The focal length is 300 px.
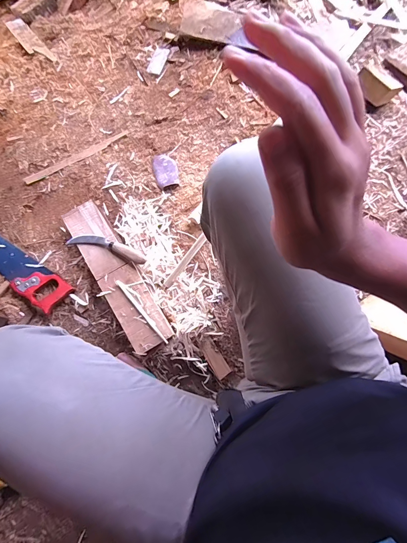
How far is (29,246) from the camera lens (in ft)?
2.64

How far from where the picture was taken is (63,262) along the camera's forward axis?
0.79 metres

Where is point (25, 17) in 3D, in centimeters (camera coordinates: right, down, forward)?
(-55.0, -78.3, 93.6)

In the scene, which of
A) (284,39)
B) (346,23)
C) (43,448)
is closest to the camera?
(284,39)

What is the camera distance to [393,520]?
0.17 meters

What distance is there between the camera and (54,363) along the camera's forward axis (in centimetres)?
34.7

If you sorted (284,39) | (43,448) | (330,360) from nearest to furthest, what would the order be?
(284,39)
(43,448)
(330,360)

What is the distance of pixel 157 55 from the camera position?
943mm

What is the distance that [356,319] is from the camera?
0.41 metres

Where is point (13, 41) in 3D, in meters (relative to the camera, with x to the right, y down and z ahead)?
(-0.579, -0.703, 0.928)

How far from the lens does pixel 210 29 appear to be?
0.91 metres

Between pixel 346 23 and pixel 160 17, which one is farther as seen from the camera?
pixel 346 23

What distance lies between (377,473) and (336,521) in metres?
0.04

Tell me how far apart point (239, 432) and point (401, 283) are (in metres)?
0.26

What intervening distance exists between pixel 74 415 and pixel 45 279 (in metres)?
0.53

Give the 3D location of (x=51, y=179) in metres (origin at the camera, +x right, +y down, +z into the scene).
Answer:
(-0.421, -0.256, 0.842)

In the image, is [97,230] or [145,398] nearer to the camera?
[145,398]

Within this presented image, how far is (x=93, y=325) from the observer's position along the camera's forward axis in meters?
0.77

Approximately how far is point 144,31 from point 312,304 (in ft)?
3.33

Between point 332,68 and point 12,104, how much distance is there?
1.02 meters

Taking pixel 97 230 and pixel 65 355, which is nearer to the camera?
pixel 65 355

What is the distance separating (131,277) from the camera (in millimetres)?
739

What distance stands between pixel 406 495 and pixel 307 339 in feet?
0.75
